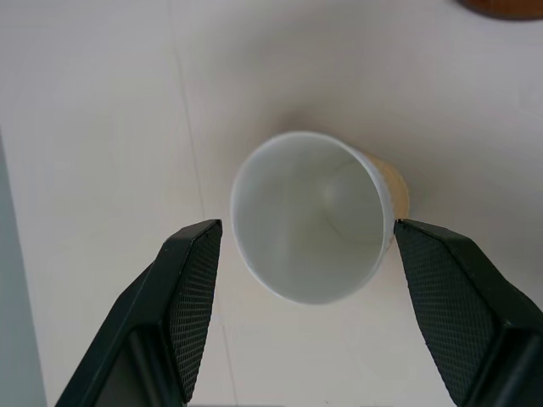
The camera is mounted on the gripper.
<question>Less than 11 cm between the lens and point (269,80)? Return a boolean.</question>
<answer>False</answer>
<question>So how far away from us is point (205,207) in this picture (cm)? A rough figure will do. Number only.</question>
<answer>30</answer>
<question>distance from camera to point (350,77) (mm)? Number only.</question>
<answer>216</answer>
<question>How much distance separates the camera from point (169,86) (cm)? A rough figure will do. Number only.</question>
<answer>31</answer>
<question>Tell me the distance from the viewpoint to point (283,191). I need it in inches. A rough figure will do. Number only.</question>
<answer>7</answer>
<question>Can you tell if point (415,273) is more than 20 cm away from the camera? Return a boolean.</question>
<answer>False</answer>
